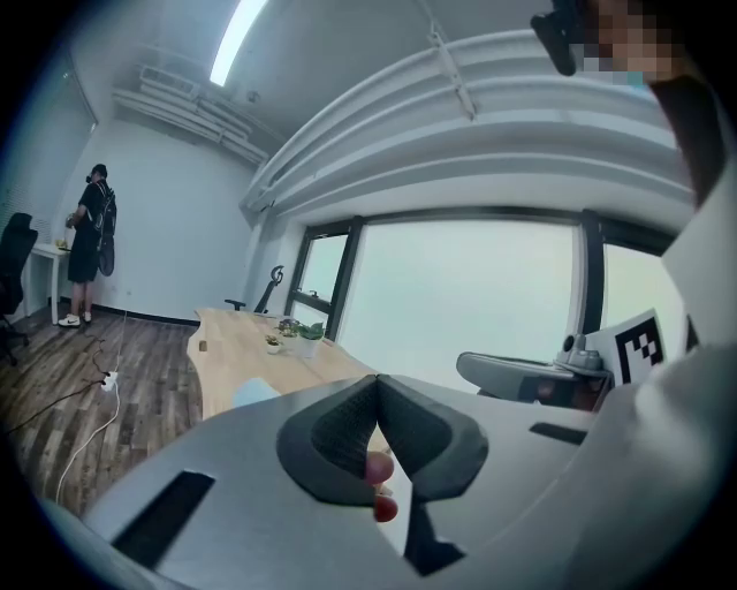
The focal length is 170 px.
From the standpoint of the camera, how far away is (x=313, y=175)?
1309 mm

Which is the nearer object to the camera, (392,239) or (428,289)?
(428,289)

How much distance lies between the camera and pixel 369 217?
4.943 ft

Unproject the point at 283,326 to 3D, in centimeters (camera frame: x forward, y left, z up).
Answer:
(79.4, 43.5, -16.9)

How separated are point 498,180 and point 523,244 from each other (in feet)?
1.31

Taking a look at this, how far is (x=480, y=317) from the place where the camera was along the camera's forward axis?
0.90m

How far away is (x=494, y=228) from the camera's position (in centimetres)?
91.5

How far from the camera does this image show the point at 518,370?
0.10m

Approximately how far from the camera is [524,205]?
758 mm

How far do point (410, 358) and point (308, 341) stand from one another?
70.3cm

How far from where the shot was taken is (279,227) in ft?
6.90

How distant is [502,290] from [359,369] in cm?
88.5

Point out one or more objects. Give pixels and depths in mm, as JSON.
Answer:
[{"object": "table", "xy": [232, 352], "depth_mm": 583}]

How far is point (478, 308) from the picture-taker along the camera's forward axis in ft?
3.02

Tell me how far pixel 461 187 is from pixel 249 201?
2.70m

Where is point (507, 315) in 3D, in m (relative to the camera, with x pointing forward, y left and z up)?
(0.816, -0.746, -0.126)

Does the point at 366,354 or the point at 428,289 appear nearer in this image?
the point at 428,289

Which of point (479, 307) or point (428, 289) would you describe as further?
point (428, 289)
